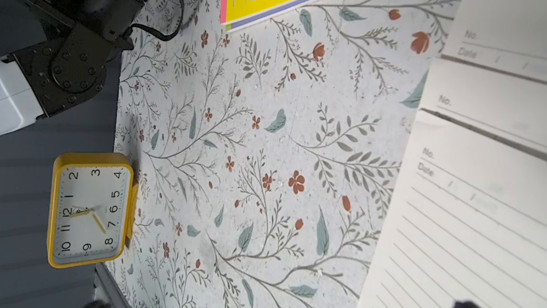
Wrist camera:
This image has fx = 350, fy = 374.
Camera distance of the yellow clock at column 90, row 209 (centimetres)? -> around 49.5 cm
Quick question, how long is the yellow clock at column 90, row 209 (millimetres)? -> around 155 mm
